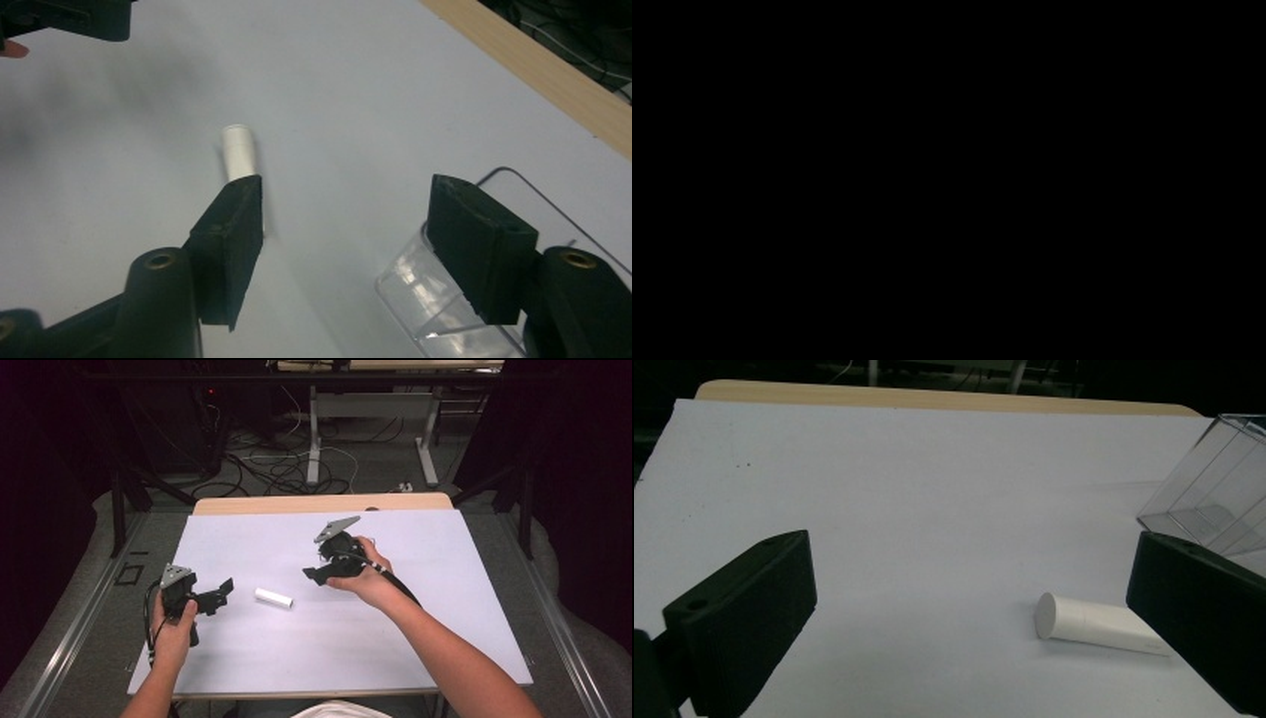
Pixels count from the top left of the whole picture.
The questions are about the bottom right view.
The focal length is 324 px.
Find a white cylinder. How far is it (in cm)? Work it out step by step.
Position in the image: (1092, 624)
Edge pixels: (1101, 646), (1107, 605)
Apparent size = √((1107 − 1101)² + (646 − 605)²) = 41 px
Actual size ≈ 2.4 cm
Distance from the camera = focal length × actual size ÷ apparent size = 324 × 2.4 ÷ 41 = 19.0 cm
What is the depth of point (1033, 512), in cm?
28.3
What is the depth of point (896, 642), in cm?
18.1
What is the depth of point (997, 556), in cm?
24.0
